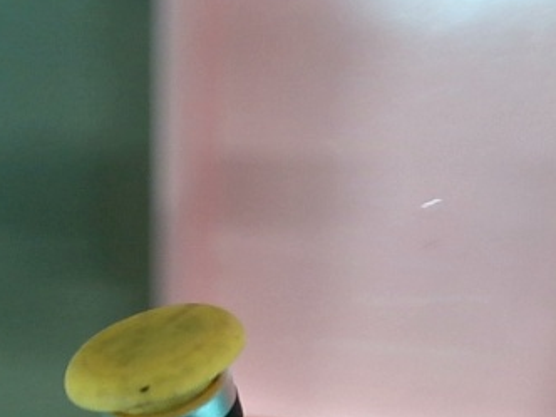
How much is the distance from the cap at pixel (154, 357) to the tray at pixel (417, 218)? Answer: roughly 23.0 centimetres
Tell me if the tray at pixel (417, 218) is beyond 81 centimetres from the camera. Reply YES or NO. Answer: NO
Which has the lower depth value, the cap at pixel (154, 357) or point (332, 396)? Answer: The cap at pixel (154, 357) sits closer.
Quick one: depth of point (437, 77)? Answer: That's 31.1 centimetres.
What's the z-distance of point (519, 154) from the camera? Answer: I'd estimate 32.4 centimetres.
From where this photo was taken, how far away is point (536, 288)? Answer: Around 35.2 centimetres.
